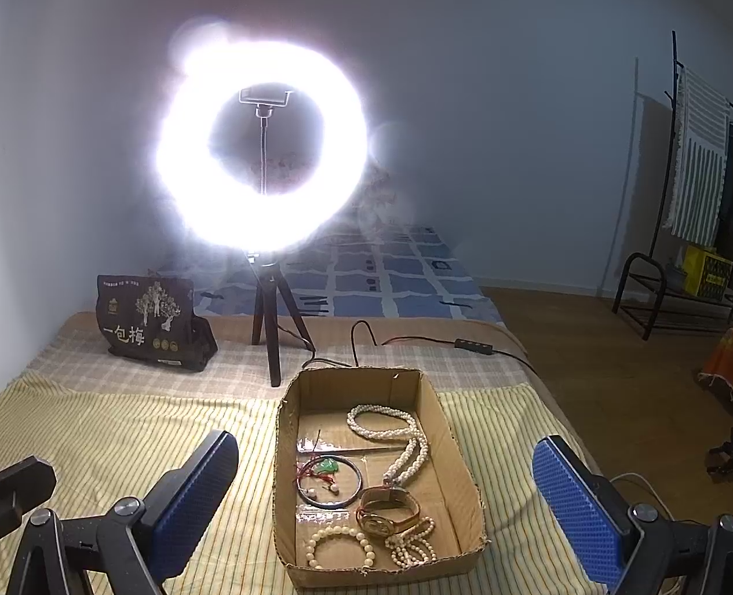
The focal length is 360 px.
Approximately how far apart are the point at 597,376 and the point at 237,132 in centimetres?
138.4

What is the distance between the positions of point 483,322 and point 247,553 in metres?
0.64

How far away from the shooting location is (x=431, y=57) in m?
1.44

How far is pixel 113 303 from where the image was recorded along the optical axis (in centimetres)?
51.8

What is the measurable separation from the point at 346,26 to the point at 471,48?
0.62 m

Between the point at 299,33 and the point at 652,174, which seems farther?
the point at 652,174

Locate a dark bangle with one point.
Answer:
(357,485)

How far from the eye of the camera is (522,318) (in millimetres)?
1581

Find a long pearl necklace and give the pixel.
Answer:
(414,435)

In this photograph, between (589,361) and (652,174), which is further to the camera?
(652,174)

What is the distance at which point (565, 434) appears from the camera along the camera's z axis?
1.317 feet

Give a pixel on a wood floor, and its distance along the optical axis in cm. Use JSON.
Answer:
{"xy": [641, 401], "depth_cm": 98.4}

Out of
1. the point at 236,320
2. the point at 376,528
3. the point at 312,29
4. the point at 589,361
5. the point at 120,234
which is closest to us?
the point at 376,528

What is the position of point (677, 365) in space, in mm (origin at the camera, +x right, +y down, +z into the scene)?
(1470, 282, 1188)

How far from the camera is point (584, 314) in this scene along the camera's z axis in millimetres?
1654

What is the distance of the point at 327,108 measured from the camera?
1.342ft

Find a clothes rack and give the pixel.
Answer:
[728, 204]

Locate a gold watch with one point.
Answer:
(387, 511)

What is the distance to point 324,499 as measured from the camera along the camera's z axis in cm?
32.2

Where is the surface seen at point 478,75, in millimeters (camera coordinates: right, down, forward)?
(534, -1123, 1465)

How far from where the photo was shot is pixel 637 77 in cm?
135.4

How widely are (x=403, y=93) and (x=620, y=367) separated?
1581mm

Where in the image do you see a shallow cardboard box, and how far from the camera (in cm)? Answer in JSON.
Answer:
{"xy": [449, 436], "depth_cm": 34.5}
